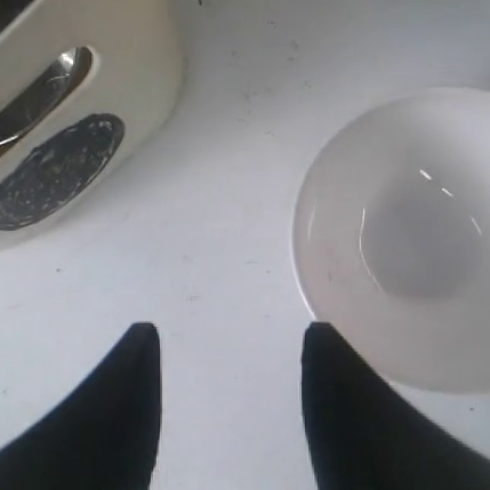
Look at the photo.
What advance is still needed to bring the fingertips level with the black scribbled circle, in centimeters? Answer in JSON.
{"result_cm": 11.2}

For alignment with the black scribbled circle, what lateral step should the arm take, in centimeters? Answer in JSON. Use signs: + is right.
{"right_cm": -6.5}

